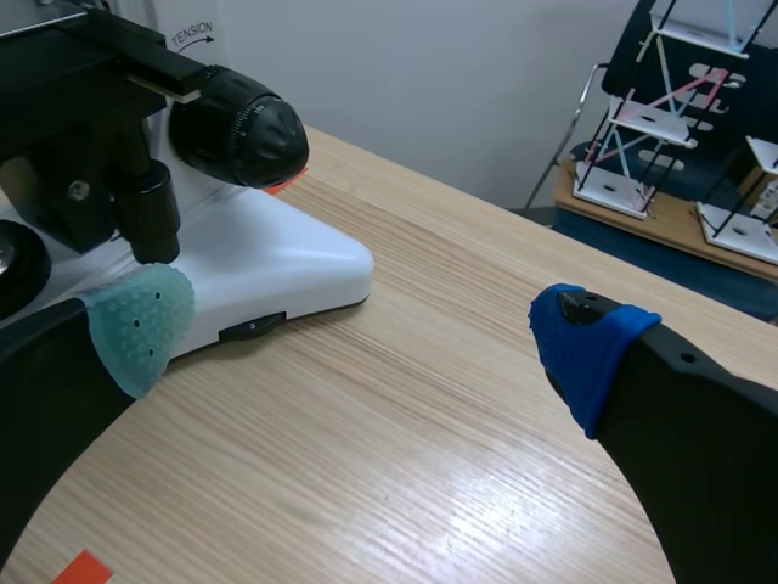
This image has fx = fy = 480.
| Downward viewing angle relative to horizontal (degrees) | 47 |
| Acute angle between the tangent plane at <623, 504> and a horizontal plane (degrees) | 0 |
